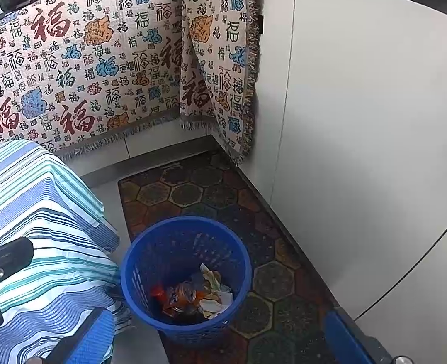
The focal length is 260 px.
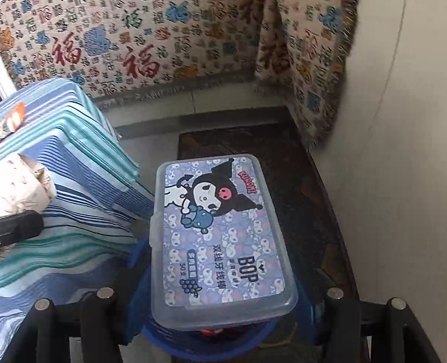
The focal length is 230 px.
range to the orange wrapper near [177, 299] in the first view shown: 588 millimetres.
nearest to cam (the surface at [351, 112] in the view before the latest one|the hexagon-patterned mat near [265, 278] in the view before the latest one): The surface at [351, 112] in the view before the latest one.
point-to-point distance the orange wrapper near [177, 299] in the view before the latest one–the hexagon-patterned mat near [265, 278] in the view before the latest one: 265 millimetres.
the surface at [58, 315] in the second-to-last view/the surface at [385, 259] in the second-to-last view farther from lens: The surface at [385, 259] in the second-to-last view.
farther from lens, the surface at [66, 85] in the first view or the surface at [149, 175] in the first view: The surface at [149, 175] in the first view.
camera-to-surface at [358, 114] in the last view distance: 377 millimetres.
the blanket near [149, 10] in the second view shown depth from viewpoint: 501 millimetres.
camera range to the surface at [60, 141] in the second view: 253 millimetres.
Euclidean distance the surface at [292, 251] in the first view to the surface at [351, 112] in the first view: 507 millimetres.
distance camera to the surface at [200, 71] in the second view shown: 686 millimetres.
